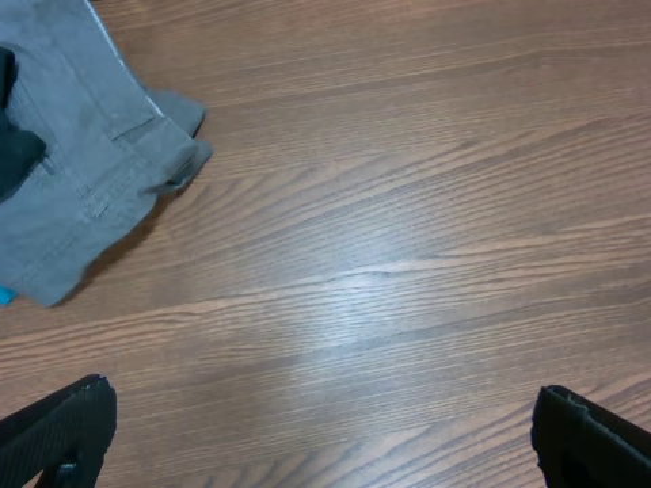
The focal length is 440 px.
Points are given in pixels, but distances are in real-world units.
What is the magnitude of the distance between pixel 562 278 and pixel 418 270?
15.6cm

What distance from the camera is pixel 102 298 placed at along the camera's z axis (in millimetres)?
437

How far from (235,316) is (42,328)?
187mm

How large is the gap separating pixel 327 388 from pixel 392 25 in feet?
1.40

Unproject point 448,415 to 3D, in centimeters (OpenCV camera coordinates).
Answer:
(12.0, 16.7, 42.8)

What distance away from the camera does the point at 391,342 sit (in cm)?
44.1

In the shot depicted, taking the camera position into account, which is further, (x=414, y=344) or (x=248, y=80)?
(x=248, y=80)

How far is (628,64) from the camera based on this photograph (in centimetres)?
53.5

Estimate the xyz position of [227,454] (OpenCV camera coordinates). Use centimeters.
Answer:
(-9.2, 19.7, 40.9)

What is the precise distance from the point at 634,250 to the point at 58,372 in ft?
1.99

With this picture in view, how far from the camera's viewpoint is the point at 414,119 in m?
0.50

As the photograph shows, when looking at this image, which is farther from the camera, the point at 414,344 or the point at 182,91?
the point at 182,91

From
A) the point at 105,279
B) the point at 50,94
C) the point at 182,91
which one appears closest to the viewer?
the point at 50,94

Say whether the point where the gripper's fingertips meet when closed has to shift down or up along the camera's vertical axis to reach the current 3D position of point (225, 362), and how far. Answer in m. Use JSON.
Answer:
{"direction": "down", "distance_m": 0.082}

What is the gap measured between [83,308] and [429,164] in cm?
39.0

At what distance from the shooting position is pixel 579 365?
1.461 ft

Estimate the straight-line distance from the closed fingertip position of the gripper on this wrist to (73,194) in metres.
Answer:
0.35

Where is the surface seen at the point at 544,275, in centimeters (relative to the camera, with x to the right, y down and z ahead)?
(23.3, 3.4, 46.6)

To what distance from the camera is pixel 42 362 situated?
42.0cm

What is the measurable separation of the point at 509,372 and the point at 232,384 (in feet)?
0.90

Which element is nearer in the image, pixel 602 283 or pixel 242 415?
pixel 242 415

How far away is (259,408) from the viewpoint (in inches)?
16.54

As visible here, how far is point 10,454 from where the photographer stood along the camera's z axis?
66 mm

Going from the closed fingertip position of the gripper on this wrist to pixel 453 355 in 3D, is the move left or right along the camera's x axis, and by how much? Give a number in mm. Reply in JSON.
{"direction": "right", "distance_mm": 129}

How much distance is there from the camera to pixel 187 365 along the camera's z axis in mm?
426

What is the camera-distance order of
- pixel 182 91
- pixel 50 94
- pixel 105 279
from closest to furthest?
pixel 50 94, pixel 105 279, pixel 182 91

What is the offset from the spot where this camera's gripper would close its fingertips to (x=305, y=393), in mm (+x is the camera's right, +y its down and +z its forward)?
(-18, 111, 331)
